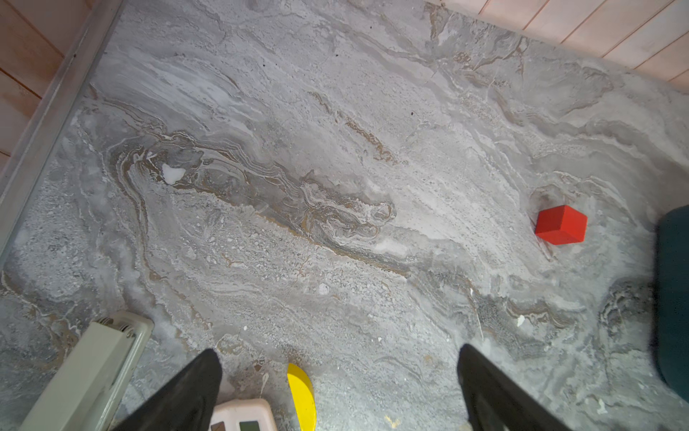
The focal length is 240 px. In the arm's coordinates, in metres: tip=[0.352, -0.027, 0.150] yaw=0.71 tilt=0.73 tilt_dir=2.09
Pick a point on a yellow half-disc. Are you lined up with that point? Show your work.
Yellow half-disc: pixel (300, 382)
Spot straight below the gripper: (315, 315)
Offset right in the picture ≈ -0.012 m
Offset up in the picture ≈ -0.043 m
Picture right, in the arm's axes = (cos(yaw), sin(yaw)) = (cos(0.71), sin(0.71)) = (0.758, 0.652)
Picture up, in the arm's axes = (-sin(yaw), cos(yaw)) = (-0.652, 0.758)
Move = offset right × picture right + offset up × picture up = -0.012 × (0.758, 0.652) + (-0.043) × (-0.652, 0.758) = (0.019, -0.040) m
New position = tip + move = (0.352, -0.027) + (0.019, -0.040) = (0.371, -0.067) m
Length of the move = √(0.019² + (-0.040)²) = 0.044 m
Lined up (within 0.02 m)? 0.044 ≥ 0.02, so no
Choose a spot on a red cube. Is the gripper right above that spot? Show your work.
Red cube: pixel (561, 225)
Spot straight below the gripper: (315, 315)
Offset right in the picture ≈ 0.255 m
Offset up in the picture ≈ 0.082 m
Picture right, in the arm's axes = (cos(yaw), sin(yaw)) = (cos(0.71), sin(0.71)) = (0.758, 0.652)
Picture up, in the arm's axes = (-sin(yaw), cos(yaw)) = (-0.652, 0.758)
Move = offset right × picture right + offset up × picture up = 0.255 × (0.758, 0.652) + 0.082 × (-0.652, 0.758) = (0.140, 0.228) m
New position = tip + move = (0.352, -0.027) + (0.140, 0.228) = (0.492, 0.201) m
Length of the move = √(0.140² + 0.228²) = 0.268 m
Lined up (within 0.02 m)? 0.268 ≥ 0.02, so no
